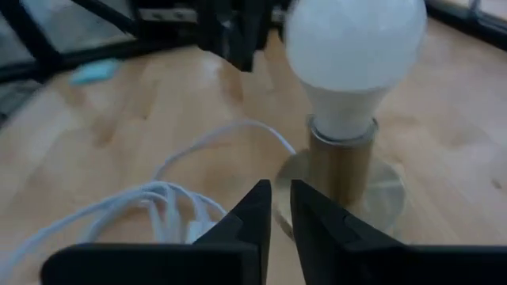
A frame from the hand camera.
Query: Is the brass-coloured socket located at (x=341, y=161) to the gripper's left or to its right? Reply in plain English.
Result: Easy: right.
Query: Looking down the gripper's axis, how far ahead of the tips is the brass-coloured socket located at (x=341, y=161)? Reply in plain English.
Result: Estimated 4.2 cm.
